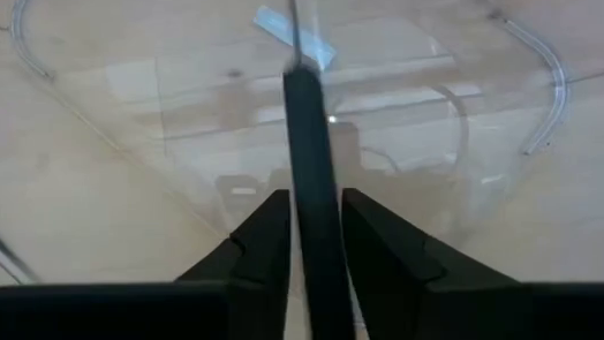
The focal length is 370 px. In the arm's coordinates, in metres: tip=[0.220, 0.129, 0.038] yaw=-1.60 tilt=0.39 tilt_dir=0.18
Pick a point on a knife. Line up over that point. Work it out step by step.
Knife: pixel (308, 174)
Going straight down, the gripper lands at: (311, 202)
Error right in the image ~ -0.001 m
Error up in the image ~ 0.008 m
Image right, in the arm's axes = (cos(yaw), sin(yaw)) = (cos(-1.60), sin(-1.60)) = (-0.029, -1.000)
Image up, in the arm's axes = (-sin(yaw), cos(yaw)) = (1.000, -0.029)
Move = error right * image right + error up * image up = -0.001 * (-0.029, -1.000) + 0.008 * (1.000, -0.029) = (0.008, 0.001) m
Target = tip + move = (0.220, 0.129) + (0.008, 0.001) = (0.228, 0.130) m
Length of the move = sqrt(0.008**2 + 0.001**2) = 0.008 m
Already lined up (within 0.02 m)? 0.008 < 0.02, so yes
